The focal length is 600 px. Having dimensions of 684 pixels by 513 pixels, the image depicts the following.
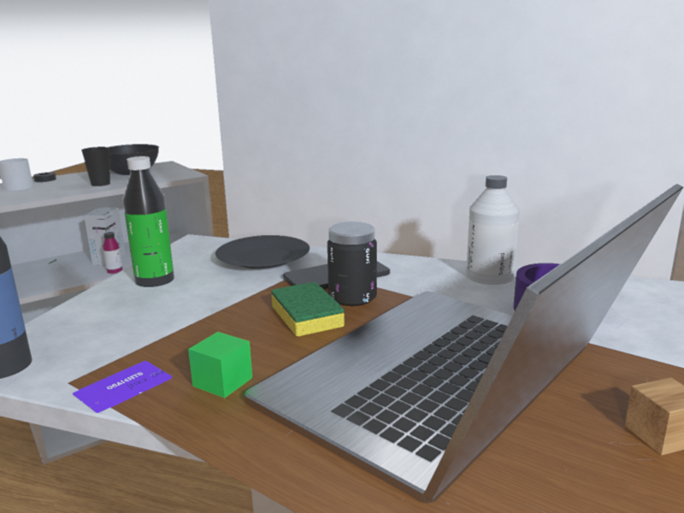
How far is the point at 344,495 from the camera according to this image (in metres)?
0.477

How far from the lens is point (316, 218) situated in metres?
1.211

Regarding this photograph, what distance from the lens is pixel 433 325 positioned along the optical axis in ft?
2.380

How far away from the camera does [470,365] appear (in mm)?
634

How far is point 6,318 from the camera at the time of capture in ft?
2.103

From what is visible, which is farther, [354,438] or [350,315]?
[350,315]

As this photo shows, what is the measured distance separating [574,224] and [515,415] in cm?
58.7

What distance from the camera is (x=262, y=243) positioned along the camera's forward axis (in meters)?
1.036

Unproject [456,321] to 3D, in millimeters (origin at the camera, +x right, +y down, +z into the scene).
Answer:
(140, 80, 733)

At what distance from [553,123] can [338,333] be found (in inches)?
21.72

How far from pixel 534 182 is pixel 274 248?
46.7 cm

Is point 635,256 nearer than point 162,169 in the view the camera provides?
Yes

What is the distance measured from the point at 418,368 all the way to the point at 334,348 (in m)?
0.100

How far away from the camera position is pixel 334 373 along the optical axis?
2.057 ft

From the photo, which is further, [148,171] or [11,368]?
[148,171]

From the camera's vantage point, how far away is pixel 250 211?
1255 millimetres

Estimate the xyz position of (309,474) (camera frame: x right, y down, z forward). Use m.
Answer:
(-0.027, 0.181, 0.501)

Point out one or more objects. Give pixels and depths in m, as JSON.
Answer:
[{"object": "cube", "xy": [657, 415], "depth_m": 0.512}, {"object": "plate", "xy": [262, 251], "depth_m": 1.010}, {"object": "bottle", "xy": [147, 227], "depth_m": 0.854}]
